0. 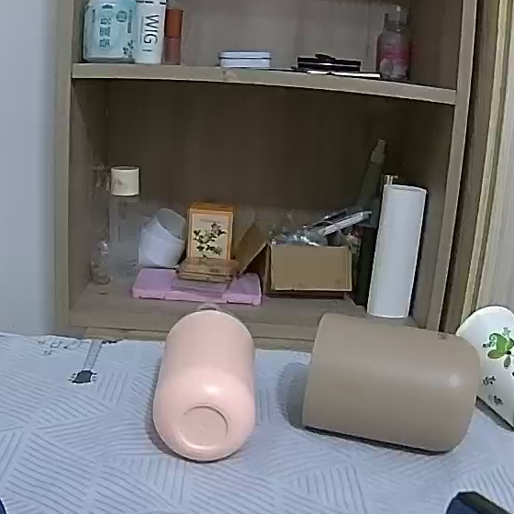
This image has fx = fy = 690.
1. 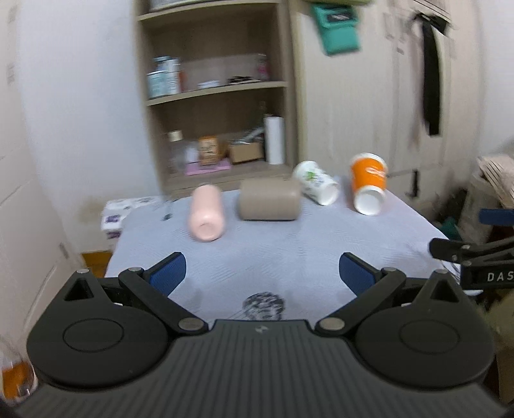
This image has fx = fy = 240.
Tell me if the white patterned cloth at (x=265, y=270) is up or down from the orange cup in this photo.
Down.
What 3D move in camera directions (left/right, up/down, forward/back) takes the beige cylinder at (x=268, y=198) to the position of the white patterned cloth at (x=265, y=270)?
Left by 0.7 cm, then down by 10.1 cm, then back by 7.9 cm.
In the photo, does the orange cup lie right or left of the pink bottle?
Right.
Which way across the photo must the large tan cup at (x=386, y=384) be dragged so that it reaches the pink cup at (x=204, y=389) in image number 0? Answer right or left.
Left.
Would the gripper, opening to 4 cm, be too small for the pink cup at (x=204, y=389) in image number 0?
Yes.
